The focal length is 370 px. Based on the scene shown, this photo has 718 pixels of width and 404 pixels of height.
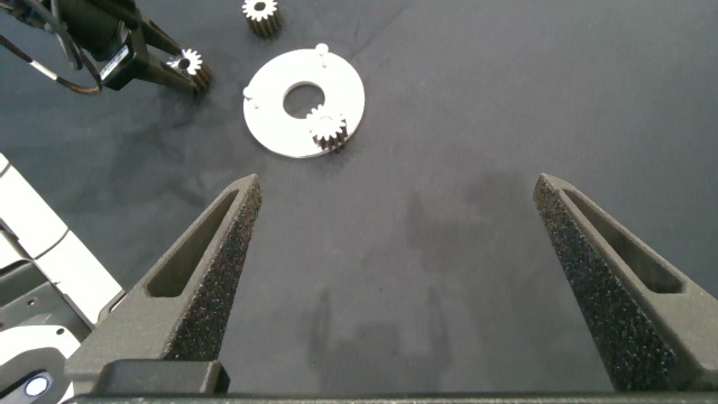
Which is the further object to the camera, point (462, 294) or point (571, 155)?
point (571, 155)

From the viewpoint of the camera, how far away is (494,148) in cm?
39.2

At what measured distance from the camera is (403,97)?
0.42 m

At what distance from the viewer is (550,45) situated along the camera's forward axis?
0.42 meters

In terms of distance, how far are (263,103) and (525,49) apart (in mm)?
312

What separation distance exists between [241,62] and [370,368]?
377mm

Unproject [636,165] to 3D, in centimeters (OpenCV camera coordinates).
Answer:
(28.5, -3.9, 37.8)

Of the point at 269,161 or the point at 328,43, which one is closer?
the point at 269,161

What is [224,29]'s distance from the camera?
0.46m

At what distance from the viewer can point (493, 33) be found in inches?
17.10

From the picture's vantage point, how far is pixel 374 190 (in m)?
0.39

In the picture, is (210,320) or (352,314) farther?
(352,314)

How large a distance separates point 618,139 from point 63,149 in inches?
24.73

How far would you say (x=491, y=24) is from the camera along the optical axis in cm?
43.8

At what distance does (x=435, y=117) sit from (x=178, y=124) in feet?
0.98

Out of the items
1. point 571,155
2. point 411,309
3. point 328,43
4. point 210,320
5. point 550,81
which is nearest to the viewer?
point 210,320

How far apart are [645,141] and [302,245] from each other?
1.244 feet

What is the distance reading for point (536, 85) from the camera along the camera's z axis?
0.41 m

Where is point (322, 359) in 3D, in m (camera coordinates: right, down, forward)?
(-0.039, 0.148, 0.342)

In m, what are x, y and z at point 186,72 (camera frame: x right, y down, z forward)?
(-0.204, -0.150, 0.415)

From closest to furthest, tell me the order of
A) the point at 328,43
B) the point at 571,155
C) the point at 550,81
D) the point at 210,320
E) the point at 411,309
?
the point at 210,320, the point at 411,309, the point at 571,155, the point at 550,81, the point at 328,43

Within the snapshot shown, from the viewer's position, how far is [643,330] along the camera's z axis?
75 mm
